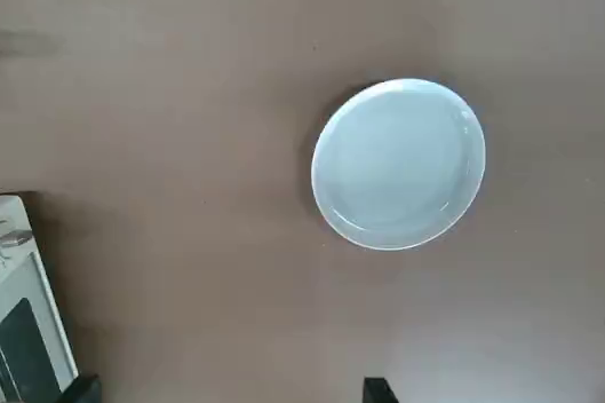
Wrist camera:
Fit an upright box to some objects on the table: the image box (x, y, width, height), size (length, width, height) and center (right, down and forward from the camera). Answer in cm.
- white round object: [311, 79, 174, 172], [18.1, 17.8, 1.8], [10.2, -3.5, 50.0] cm

